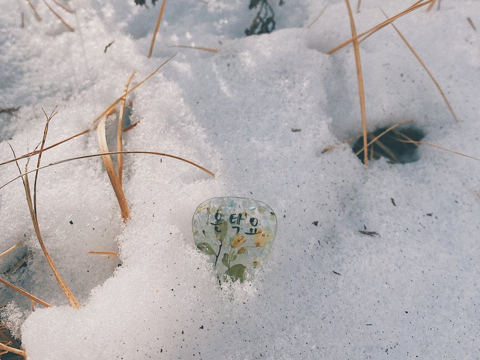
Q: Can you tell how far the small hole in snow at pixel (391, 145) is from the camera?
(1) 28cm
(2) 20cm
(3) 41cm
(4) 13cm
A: 2
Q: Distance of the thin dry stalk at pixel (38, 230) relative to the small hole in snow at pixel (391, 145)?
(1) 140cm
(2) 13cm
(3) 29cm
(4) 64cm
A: 2
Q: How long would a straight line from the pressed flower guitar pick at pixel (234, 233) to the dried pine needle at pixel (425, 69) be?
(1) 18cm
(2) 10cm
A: 2
